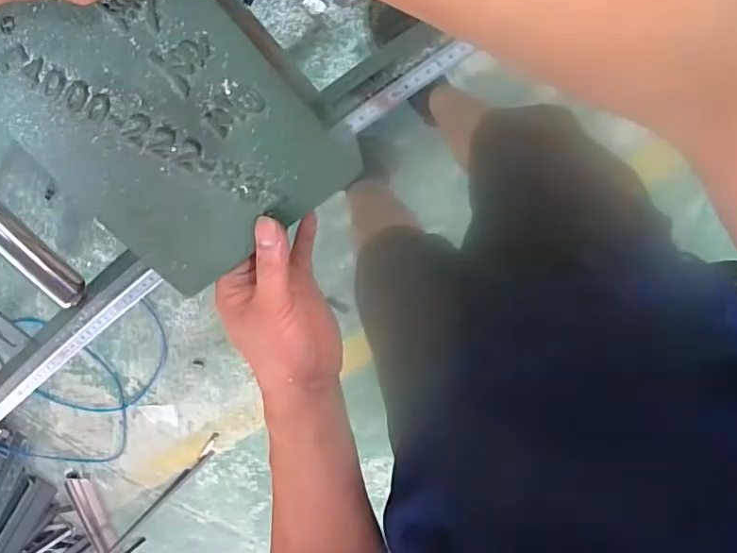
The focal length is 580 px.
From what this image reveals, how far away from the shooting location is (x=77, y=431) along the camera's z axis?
1.651m

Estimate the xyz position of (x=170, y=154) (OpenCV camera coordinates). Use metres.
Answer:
(-0.127, -0.077, 0.351)

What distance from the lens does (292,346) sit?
0.395 metres

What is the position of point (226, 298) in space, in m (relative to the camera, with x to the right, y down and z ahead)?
(-0.103, 0.017, 0.414)

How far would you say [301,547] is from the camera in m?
0.386

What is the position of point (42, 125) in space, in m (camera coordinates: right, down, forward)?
(-0.214, -0.094, 0.327)

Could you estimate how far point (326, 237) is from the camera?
1386 mm

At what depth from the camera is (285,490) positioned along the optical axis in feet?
1.322

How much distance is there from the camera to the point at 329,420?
1.347 feet

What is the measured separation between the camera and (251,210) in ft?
1.252

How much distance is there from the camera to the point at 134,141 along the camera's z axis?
1.125ft

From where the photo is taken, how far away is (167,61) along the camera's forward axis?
0.315 metres
